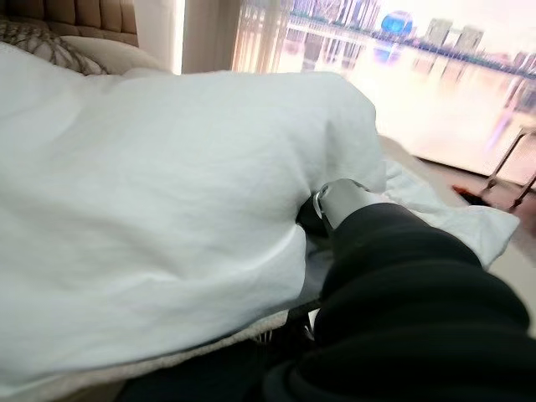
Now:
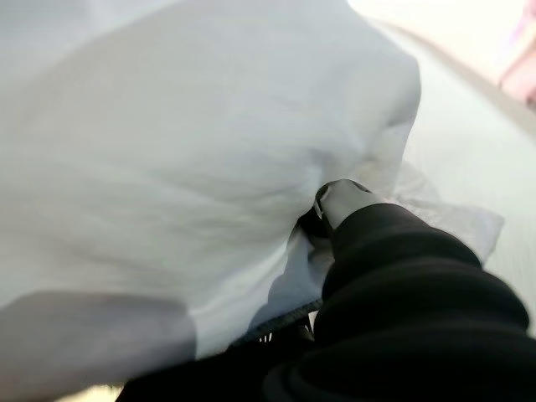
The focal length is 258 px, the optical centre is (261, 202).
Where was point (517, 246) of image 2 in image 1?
out of view
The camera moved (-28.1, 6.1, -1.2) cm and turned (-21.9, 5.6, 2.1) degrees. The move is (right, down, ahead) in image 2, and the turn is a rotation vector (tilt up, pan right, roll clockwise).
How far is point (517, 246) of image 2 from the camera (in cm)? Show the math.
In image 1: out of view, so can't triangulate
Estimated depth ≈ 26.1 cm
